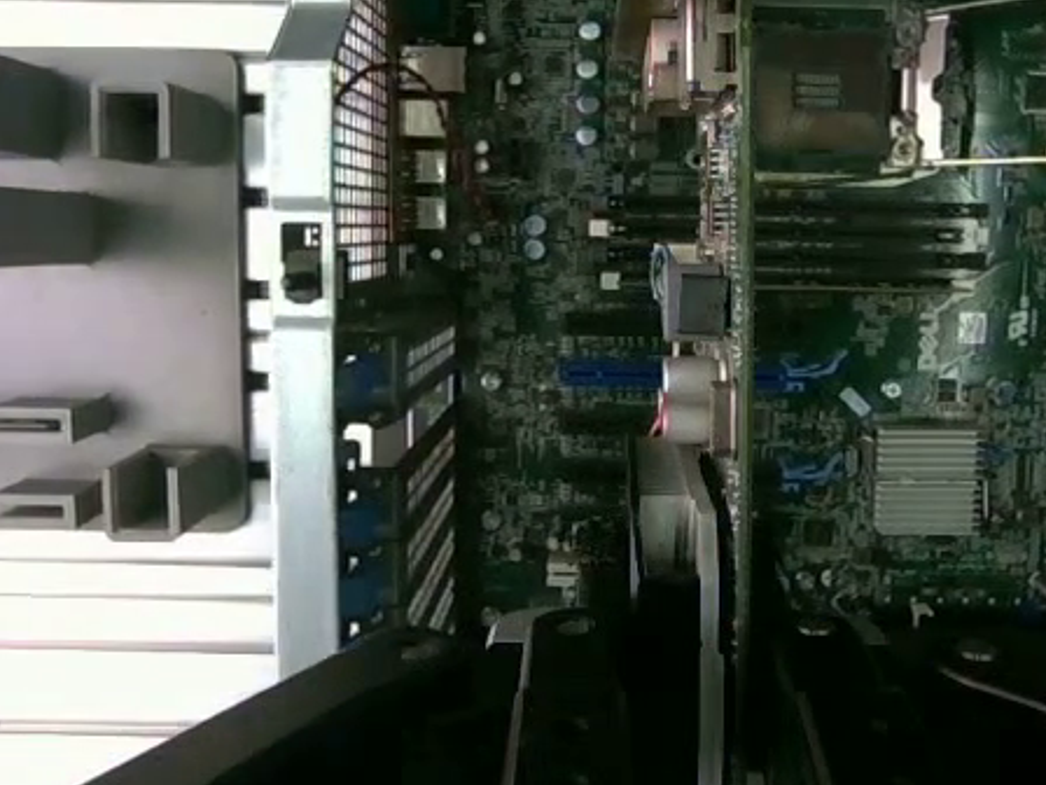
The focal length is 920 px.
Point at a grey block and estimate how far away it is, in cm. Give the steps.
Pixel: (162, 491)
Opposite edges: (103, 492), (246, 492)
Size in pixels = 246 − 103 = 143 px
True size ≈ 5.8 cm
Distance from the camera = focal length × true size / size in pixels = 920 × 5.8 / 143 = 37.3 cm
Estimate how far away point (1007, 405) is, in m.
0.38
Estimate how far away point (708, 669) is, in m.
0.12
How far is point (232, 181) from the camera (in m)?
0.39
